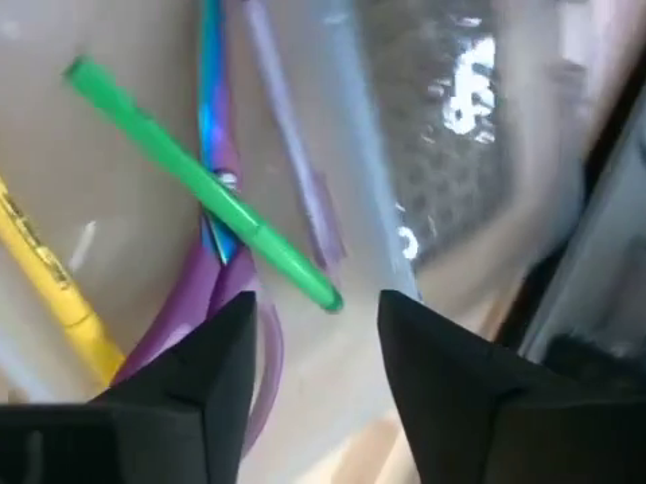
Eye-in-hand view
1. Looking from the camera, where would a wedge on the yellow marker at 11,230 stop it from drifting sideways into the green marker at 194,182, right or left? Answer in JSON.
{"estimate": "right"}
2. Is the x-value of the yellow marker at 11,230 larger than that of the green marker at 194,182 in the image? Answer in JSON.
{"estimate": "no"}
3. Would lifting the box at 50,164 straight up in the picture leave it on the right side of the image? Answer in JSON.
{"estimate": "no"}
